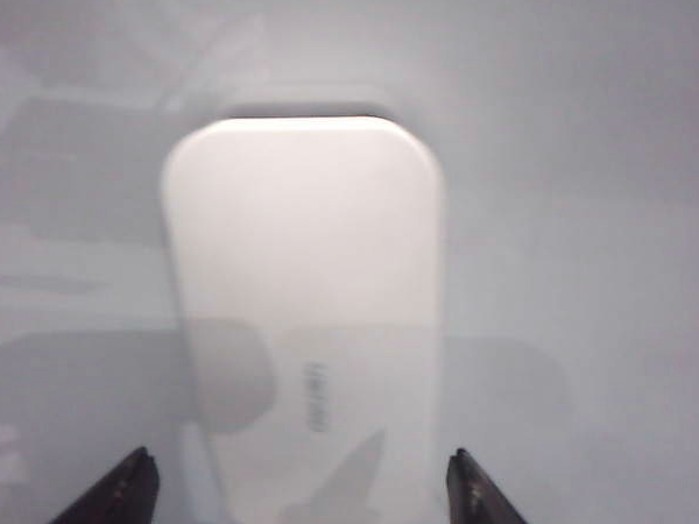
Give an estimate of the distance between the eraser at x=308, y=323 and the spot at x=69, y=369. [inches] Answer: about 3.3 inches
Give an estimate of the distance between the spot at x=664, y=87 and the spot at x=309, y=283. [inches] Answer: about 4.1 inches
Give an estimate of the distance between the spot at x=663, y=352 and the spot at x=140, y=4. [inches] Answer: about 7.1 inches
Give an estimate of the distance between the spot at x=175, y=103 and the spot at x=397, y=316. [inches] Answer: about 3.1 inches
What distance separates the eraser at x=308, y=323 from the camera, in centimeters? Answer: about 13.1 centimeters
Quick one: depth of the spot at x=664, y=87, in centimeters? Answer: about 13.8 centimeters
